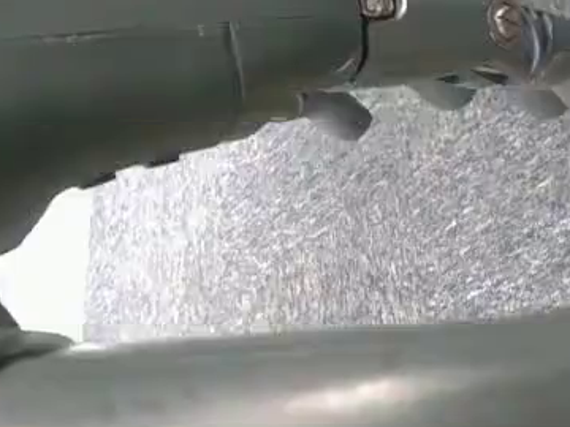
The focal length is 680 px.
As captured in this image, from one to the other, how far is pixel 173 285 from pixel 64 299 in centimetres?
38.4

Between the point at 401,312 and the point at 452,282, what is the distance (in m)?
0.062

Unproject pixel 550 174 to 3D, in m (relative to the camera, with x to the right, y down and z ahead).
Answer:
(0.195, -0.030, 0.480)

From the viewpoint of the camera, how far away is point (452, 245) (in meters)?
0.547

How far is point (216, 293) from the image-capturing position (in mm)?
833

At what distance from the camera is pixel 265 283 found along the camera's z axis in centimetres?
75.5

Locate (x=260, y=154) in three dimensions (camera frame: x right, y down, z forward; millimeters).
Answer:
(-25, -67, 821)

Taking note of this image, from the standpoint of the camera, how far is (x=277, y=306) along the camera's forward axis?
728 millimetres

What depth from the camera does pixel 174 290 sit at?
91.9 centimetres

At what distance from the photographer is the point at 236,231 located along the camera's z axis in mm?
823

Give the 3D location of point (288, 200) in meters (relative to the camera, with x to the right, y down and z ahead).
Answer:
(0.007, -0.013, 0.752)

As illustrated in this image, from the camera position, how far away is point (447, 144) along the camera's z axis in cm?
57.6

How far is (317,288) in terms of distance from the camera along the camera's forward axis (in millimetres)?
681

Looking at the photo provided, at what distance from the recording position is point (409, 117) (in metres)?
0.622
